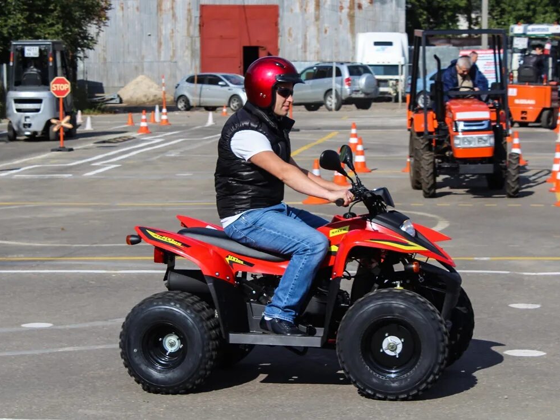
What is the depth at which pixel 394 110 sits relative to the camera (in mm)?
41096

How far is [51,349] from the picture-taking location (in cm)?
710

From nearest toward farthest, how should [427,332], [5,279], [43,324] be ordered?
[427,332] → [43,324] → [5,279]

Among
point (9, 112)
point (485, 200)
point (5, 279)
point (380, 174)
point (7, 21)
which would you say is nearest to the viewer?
point (5, 279)

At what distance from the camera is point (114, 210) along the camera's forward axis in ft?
48.2

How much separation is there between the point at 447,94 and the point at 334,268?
33.7ft

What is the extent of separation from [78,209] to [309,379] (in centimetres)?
917

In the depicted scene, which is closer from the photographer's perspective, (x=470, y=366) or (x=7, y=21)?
(x=470, y=366)

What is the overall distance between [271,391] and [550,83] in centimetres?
2464

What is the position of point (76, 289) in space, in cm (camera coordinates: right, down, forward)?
(-185, 72, 924)

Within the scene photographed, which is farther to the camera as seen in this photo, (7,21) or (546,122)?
(7,21)

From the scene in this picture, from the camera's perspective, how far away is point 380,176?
18692 mm

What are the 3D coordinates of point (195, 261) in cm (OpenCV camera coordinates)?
(-49, 29, 586)

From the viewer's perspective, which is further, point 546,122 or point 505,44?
point 546,122

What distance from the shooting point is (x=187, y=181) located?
18261 mm

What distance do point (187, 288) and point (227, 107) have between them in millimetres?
35899

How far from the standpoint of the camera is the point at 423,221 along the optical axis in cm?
1323

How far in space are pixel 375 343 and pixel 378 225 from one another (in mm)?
669

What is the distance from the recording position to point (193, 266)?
10412mm

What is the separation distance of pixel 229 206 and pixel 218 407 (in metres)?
1.18

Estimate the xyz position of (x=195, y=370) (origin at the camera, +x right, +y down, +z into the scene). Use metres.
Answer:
(-0.49, 0.93, 5.91)

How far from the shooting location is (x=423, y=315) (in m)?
5.62

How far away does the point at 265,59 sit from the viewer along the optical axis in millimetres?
6141
